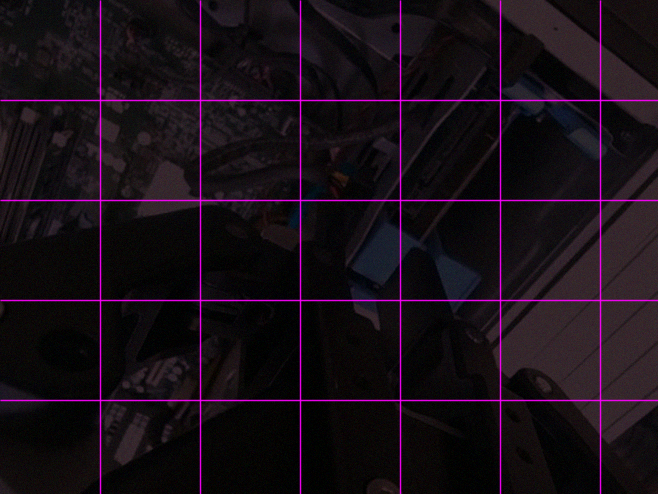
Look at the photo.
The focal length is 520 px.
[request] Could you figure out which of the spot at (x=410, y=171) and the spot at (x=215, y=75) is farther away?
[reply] the spot at (x=215, y=75)
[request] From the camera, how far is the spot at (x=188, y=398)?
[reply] approx. 421 mm
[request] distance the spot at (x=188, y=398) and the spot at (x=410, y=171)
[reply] approx. 297 mm
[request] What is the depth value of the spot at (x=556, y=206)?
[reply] approx. 230 mm
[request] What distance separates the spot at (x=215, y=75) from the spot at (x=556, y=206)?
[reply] approx. 209 mm
